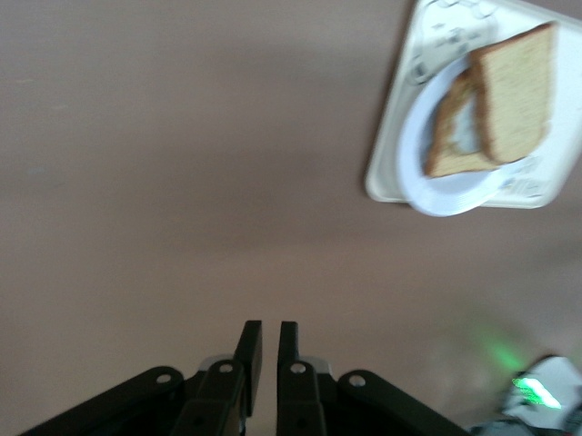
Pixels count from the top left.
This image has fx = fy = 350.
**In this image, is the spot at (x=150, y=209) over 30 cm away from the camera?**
Yes.

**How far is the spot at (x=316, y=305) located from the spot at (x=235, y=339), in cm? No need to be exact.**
13

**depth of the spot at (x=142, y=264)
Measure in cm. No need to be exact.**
43

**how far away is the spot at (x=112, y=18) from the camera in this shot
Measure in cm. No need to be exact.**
32

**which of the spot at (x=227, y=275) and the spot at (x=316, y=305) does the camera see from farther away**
spot at (x=316, y=305)

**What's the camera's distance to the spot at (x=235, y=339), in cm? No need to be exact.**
54

